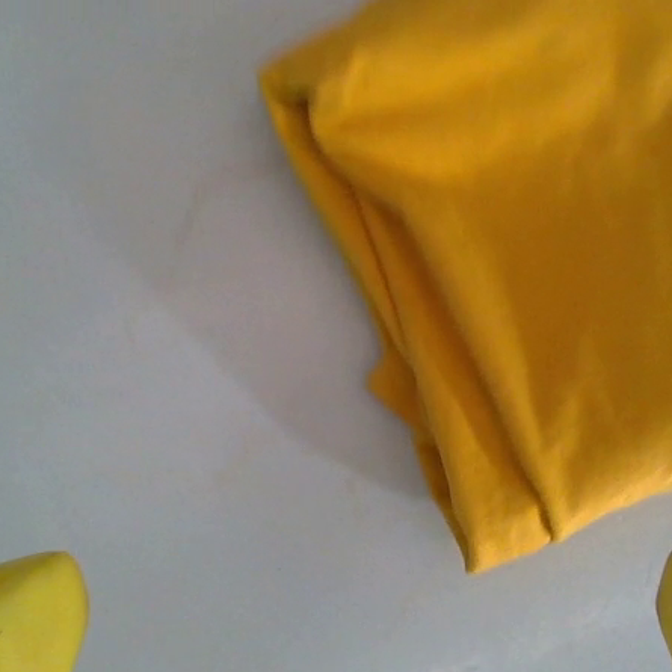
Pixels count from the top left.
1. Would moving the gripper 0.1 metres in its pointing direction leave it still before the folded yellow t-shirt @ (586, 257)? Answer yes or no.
yes
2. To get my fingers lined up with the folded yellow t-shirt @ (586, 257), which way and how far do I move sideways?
right: 8.2 centimetres
